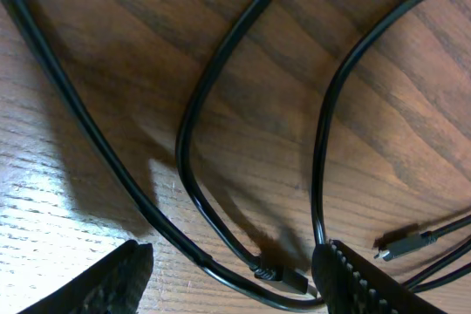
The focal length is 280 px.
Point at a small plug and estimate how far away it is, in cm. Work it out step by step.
Pixel: (395, 249)
Endpoints: (374, 256), (432, 236)
Size in the image = sqrt((432 - 374)**2 + (256 - 236)**2) = 61 px
True size ~ 3.5 cm
Depth = focal length * true size / size in the image = 280 * 3.5 / 61 = 16.1 cm
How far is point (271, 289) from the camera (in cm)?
13.6
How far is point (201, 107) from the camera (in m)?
0.090
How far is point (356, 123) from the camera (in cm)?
11.3
